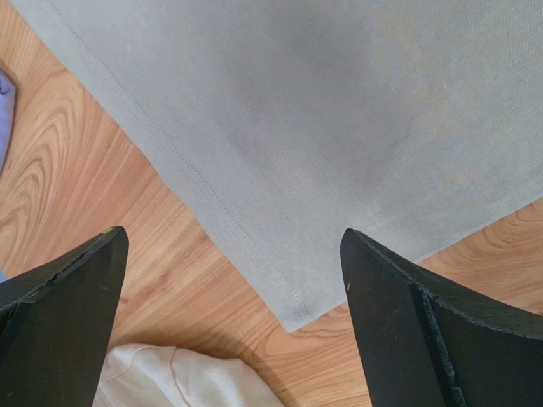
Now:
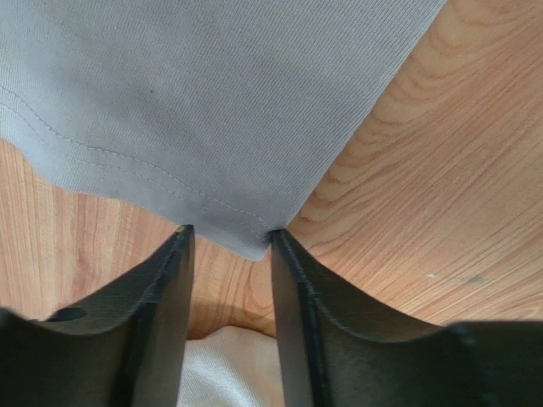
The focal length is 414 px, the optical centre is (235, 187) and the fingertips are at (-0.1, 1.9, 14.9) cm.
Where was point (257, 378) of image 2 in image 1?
[248, 398]
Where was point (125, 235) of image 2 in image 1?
[208, 275]
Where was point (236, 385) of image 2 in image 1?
[235, 397]
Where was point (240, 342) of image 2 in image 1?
[244, 371]
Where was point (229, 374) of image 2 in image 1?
[233, 388]
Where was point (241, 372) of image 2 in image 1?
[240, 390]
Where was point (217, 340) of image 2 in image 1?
[231, 364]
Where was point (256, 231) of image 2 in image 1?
[292, 305]
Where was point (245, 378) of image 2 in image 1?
[242, 393]
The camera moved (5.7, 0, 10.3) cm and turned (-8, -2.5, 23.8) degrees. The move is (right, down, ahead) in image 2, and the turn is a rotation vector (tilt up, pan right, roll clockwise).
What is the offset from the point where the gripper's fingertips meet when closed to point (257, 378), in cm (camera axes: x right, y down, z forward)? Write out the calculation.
In image 1: (248, 398)
Lens distortion: small
Corrected for the turn = (248, 398) rotated by (8, 2.5, -23.8) degrees = (333, 307)
Disparity in x = 333 − 257 = 76 px
Pixels from centre = 333 − 235 = 98 px
Depth = (focal length × move right − pixels from centre × move ahead) / disparity = (414 × 5.7 − 98 × 10.3) / 76 = (2359.8 − 1009.4) / 76 = 1350.4 / 76 = 17.8 cm
Right of the camera = (x − centre x) × depth / focal length = (257 − 235) × 17.8 / 414 = 0.9 cm
Down from the camera = (y − centre y) × depth / focal length = (378 − 187) × 17.8 / 414 = 8.2 cm
Offset = (right, down, depth) − fingertips = (0.9, 8.2, 17.8) − (-0.1, 1.9, 14.9) = (1.0, 6.3, 2.9) cm
Is that point where the fingertips would close? no
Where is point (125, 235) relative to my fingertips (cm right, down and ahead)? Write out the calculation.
In image 1: (208, 275)
Lens distortion: small
Corrected for the turn = (208, 275) rotated by (8, 2.5, -23.8) degrees = (251, 217)
Disparity in x = 251 − 125 = 126 px
Pixels from centre = 251 − 235 = 16 px
Depth = (focal length × move right − pixels from centre × move ahead) / disparity = (414 × 5.7 − 16 × 10.3) / 126 = (2359.8 − 164.8) / 126 = 2195 / 126 = 17.4 cm
Right of the camera = (x − centre x) × depth / focal length = (125 − 235) × 17.4 / 414 = -4.6 cm
Down from the camera = (y − centre y) × depth / focal length = (235 − 187) × 17.4 / 414 = 2.0 cm
Offset = (right, down, depth) − fingertips = (-4.6, 2.0, 17.4) − (-0.1, 1.9, 14.9) = (-4.5, 0.1, 2.5) cm
Is that point where the fingertips would close? no
